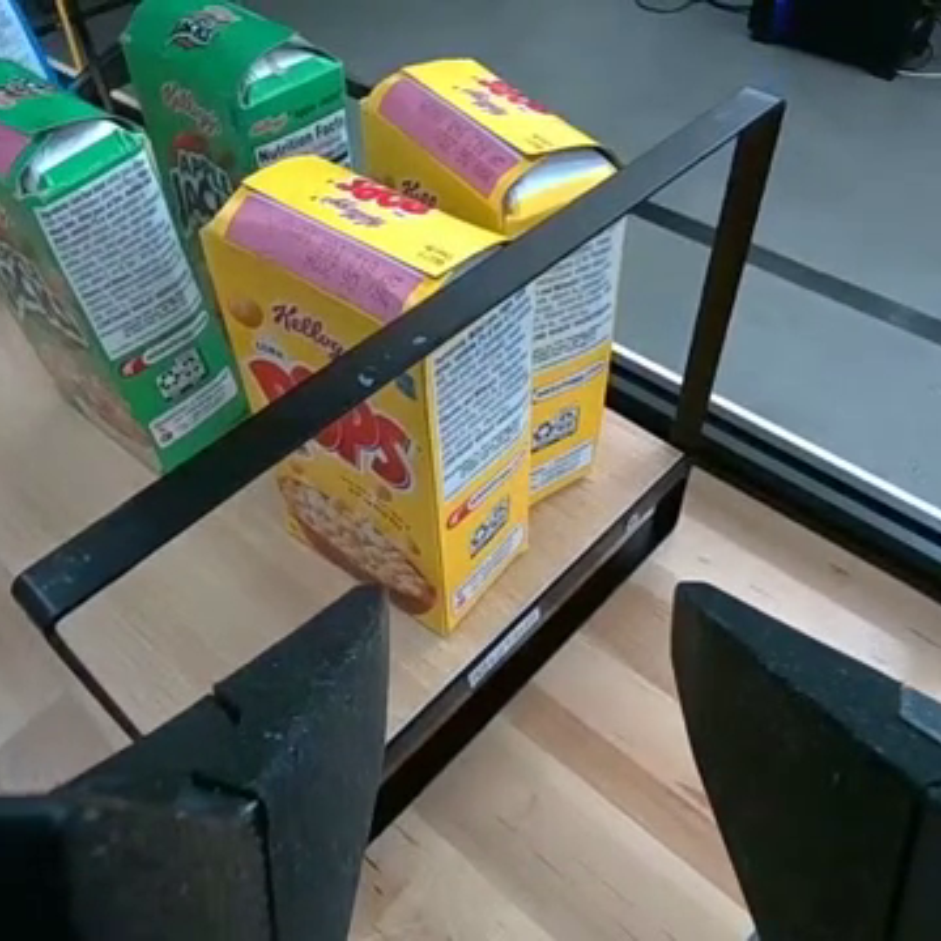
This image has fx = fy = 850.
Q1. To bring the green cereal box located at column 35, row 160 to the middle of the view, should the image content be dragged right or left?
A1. Right.

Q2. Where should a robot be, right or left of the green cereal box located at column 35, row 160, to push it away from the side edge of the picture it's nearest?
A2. Left.

